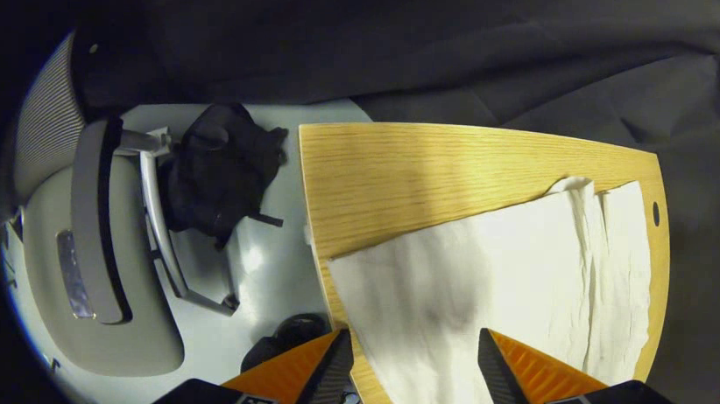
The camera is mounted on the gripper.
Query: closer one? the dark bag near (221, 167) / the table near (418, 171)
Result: The table
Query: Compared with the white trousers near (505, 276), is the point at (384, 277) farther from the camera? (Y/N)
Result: N
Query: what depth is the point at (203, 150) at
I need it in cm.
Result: 53.0 cm
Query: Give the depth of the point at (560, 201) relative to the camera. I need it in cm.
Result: 19.2 cm
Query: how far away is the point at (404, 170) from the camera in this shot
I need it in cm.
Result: 15.9 cm
